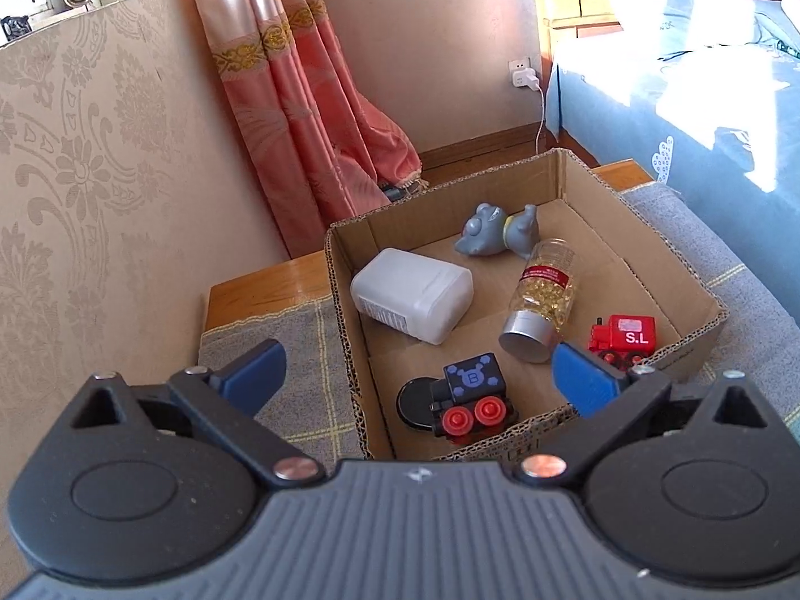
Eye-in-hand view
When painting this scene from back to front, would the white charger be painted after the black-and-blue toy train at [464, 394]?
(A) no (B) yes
A
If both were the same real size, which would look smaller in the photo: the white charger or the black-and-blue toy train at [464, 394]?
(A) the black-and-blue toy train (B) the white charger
B
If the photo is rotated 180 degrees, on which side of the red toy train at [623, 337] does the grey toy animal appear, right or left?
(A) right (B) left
A
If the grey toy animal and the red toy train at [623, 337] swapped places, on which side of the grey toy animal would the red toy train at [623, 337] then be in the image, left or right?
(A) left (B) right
A
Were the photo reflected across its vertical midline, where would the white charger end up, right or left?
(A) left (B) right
A
